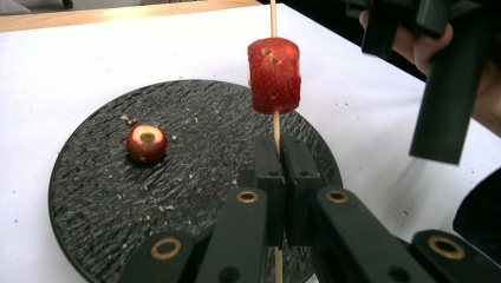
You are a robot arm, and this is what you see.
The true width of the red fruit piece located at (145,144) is 28 millimetres.
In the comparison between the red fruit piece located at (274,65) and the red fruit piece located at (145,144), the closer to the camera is the red fruit piece located at (274,65).
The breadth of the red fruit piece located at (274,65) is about 19 millimetres.
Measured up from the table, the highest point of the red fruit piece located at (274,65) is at 134 millimetres.
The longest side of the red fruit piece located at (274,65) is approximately 28 millimetres.
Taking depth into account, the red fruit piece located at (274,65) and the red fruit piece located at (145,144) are 129 millimetres apart.
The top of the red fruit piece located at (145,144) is 29 millimetres above the table.
